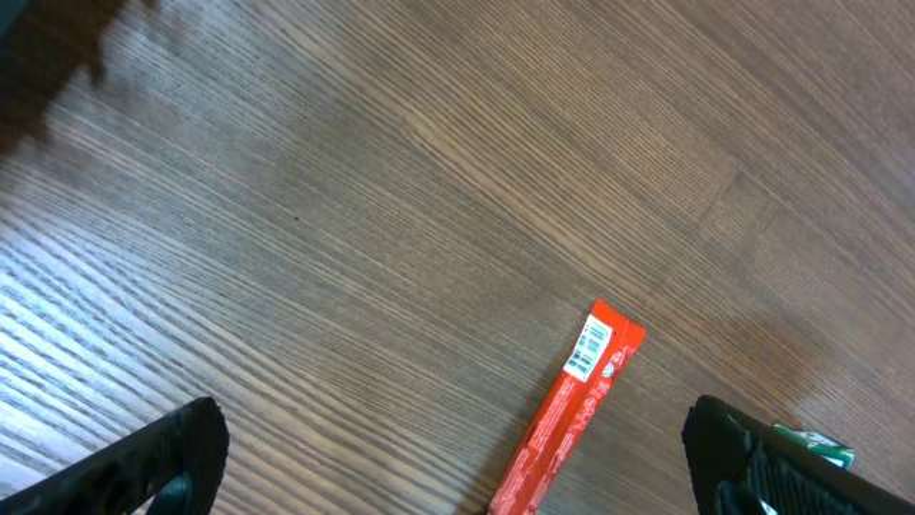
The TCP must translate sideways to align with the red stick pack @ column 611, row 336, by eight centimetres to the right.
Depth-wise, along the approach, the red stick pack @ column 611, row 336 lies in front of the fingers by fourteen centimetres.
